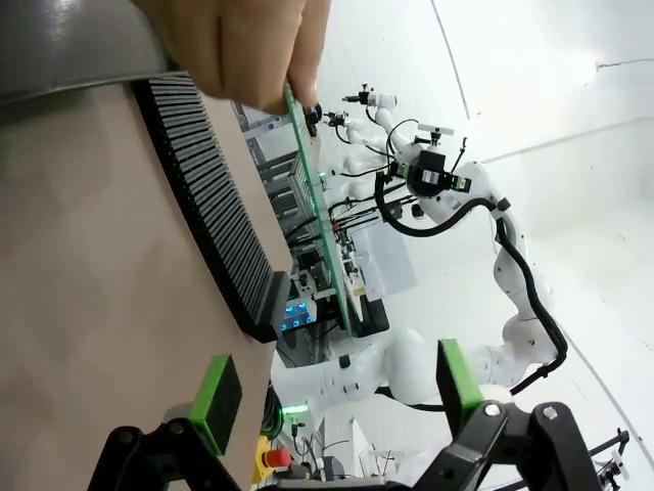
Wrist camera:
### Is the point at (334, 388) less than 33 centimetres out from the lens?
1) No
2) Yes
1

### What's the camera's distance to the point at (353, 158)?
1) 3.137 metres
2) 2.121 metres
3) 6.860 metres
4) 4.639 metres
1

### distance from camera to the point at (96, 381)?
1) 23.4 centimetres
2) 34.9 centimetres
1

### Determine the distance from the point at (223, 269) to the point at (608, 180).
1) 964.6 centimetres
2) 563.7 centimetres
2

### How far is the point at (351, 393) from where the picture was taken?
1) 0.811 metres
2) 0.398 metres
1

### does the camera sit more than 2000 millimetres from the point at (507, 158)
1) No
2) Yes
2

